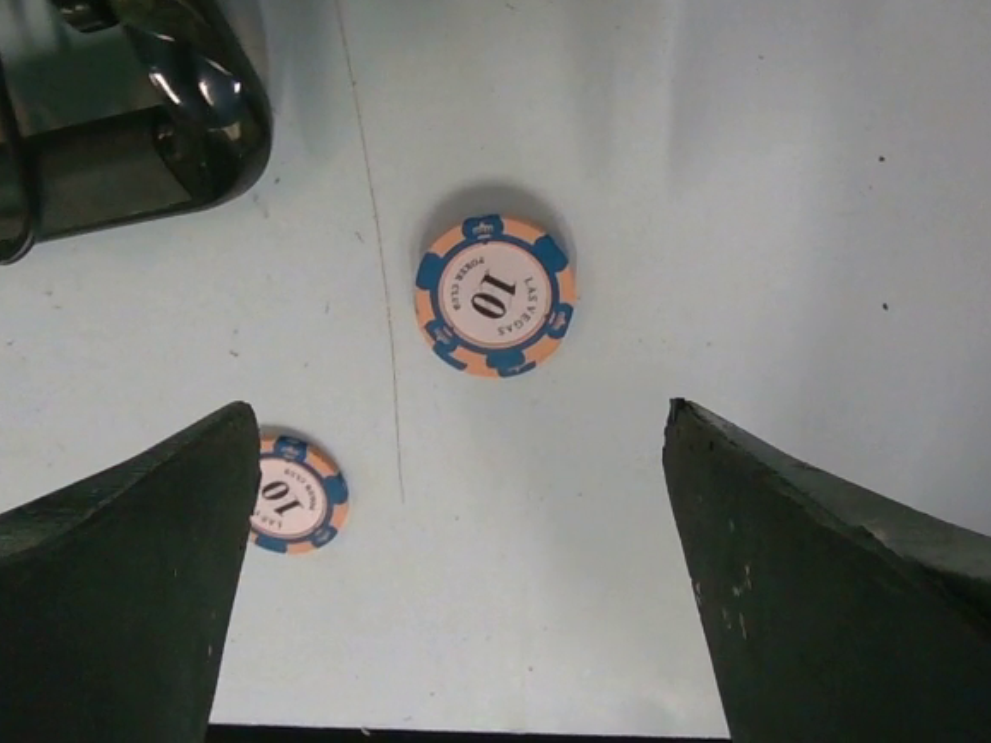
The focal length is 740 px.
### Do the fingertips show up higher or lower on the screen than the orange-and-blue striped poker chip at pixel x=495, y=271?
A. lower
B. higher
A.

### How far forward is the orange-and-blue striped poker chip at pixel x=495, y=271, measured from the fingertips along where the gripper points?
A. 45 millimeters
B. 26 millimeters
A.

